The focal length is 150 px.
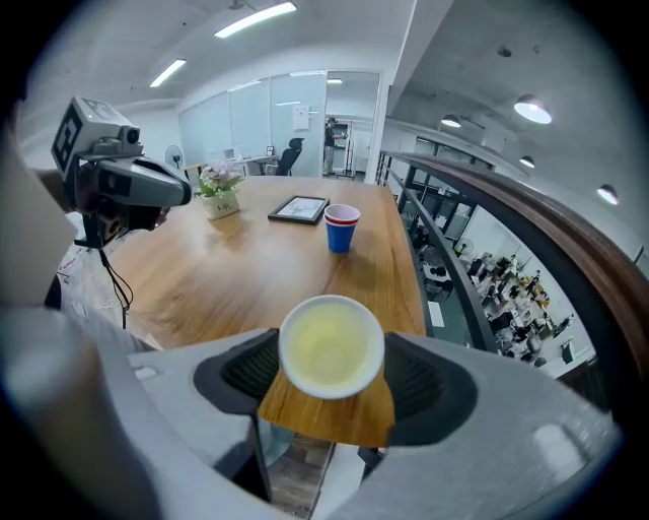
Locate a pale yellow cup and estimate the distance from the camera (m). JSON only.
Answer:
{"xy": [332, 349], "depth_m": 0.099}

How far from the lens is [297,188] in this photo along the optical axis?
2.372 feet

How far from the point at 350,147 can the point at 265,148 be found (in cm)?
284.9

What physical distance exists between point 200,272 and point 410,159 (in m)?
1.126

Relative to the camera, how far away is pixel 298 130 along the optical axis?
2495mm

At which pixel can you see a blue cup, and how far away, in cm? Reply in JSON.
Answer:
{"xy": [340, 237], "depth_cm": 31.4}

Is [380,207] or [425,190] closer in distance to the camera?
[380,207]

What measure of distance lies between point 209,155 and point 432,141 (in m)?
6.772

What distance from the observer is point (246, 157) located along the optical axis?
2.399 metres

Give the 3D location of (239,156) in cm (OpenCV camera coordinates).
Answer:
(-157.2, -181.7, 228.0)

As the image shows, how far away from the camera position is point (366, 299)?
0.256 m

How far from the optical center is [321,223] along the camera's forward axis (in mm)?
449

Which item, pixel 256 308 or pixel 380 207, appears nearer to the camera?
pixel 256 308

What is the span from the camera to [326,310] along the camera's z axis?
109 mm

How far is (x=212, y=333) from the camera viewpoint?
0.188 meters

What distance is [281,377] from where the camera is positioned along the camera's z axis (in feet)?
0.519

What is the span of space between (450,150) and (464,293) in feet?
22.425

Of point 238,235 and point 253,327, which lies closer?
point 253,327

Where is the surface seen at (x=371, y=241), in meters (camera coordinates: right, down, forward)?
(0.118, -0.041, 0.389)
